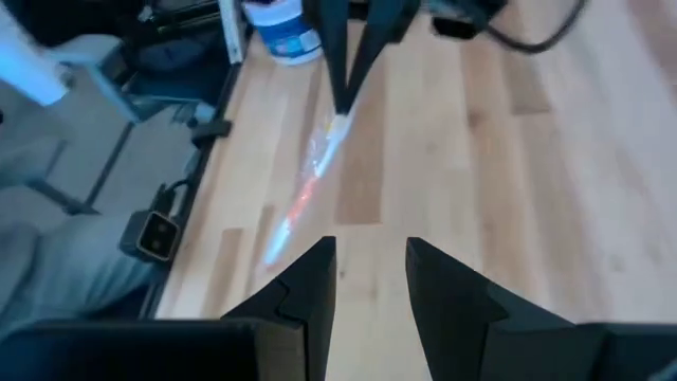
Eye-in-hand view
The gap from the gripper tips to the blue label near column 290, row 38 is around 42.3 centimetres.
